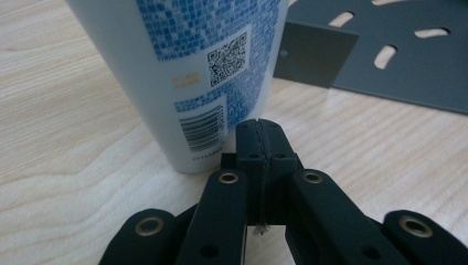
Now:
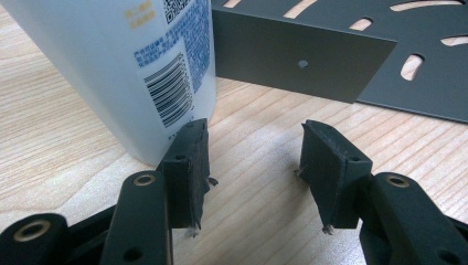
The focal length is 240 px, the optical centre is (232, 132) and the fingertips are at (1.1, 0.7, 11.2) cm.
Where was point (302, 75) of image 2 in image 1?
[284, 63]
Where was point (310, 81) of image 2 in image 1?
[291, 68]
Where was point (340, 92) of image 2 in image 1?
[317, 78]
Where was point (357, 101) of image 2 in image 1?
[332, 86]
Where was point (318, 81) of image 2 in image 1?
[298, 68]
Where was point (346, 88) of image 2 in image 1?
[322, 75]
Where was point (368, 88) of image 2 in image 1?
[341, 75]
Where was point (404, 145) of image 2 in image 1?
[370, 124]
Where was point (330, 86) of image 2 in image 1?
[309, 73]
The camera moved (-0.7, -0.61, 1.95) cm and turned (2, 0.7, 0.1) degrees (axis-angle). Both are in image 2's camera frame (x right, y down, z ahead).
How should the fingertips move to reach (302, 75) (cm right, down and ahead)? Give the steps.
Same point in image 1: (284, 63)
Lens distortion: small
Without the rotation = (284, 63) rotated by (-2, -0.7, -0.1) degrees = (280, 72)
Shift in x = 280 − 302 = -22 px
Pixels from centre = 280 − 232 = 48 px
Depth = (focal length × move right − pixels from centre × move ahead) / shift = (240 × (-0.7) − 48 × 1.95) / (-22) = (-168 − 93.6) / (-22) = -261.6 / (-22) = 11.9 cm
Right of the camera = (x − centre x) × depth / focal length = (302 − 232) × 11.9 / 240 = 3.5 cm
Down from the camera = (y − centre y) × depth / focal length = (75 − 132) × 11.9 / 240 = -2.8 cm
From the fingertips = (right, down, depth) − fingertips = (3.5, -2.8, 11.9) − (1.1, 0.7, 11.2) = (2.4, -3.5, 0.7) cm
Is that point where the fingertips would close? no
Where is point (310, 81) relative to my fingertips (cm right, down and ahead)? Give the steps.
Same point in image 1: (291, 68)
Lens distortion: small
Without the rotation = (291, 68) rotated by (-2, -0.7, -0.1) degrees = (287, 77)
Shift in x = 287 − 310 = -23 px
Pixels from centre = 287 − 232 = 55 px
Depth = (focal length × move right − pixels from centre × move ahead) / shift = (240 × (-0.7) − 55 × 1.95) / (-23) = (-168 − 107.25) / (-23) = -275.25 / (-23) = 12.0 cm
Right of the camera = (x − centre x) × depth / focal length = (310 − 232) × 12.0 / 240 = 3.9 cm
Down from the camera = (y − centre y) × depth / focal length = (81 − 132) × 12.0 / 240 = -2.5 cm
From the fingertips = (right, down, depth) − fingertips = (3.9, -2.5, 12.0) − (1.1, 0.7, 11.2) = (2.8, -3.2, 0.8) cm
Is that point where the fingertips would close? no
